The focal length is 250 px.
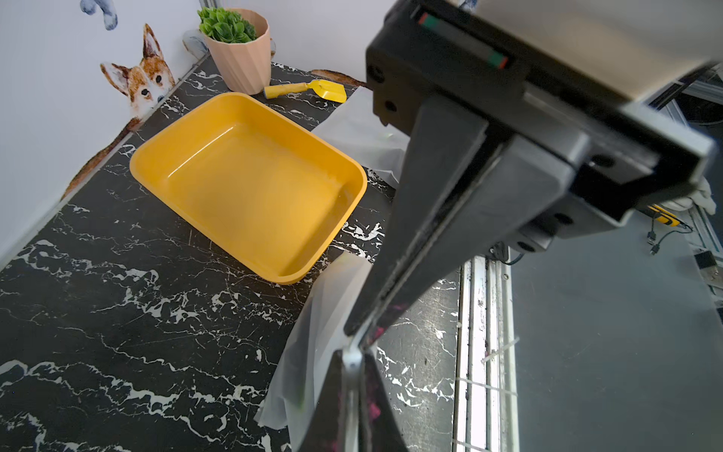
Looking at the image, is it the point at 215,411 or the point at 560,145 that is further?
the point at 215,411

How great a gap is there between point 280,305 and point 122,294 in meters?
0.233

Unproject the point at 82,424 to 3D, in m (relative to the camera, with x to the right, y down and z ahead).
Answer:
(-0.331, 0.235, 0.308)

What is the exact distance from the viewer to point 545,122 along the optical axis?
2.70 inches

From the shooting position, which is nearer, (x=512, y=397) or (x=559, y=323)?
(x=512, y=397)

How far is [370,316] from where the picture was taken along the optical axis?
3.83 inches

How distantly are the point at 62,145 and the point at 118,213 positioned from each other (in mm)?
142

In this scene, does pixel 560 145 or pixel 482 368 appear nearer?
pixel 560 145

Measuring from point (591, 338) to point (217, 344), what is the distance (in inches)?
24.06

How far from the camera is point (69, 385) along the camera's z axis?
1.062 ft

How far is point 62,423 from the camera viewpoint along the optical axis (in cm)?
30.7

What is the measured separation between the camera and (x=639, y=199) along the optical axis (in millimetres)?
79

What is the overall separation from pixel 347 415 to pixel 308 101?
64.5cm

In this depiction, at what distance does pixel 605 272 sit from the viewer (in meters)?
0.499

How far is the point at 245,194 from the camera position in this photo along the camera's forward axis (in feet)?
1.559

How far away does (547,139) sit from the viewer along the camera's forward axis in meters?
0.067

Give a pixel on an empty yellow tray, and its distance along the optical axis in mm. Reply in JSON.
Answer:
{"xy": [250, 175], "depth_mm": 495}

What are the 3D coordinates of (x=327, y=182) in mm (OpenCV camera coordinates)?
(-51, -70, 506)

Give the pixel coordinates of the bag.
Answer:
(313, 332)
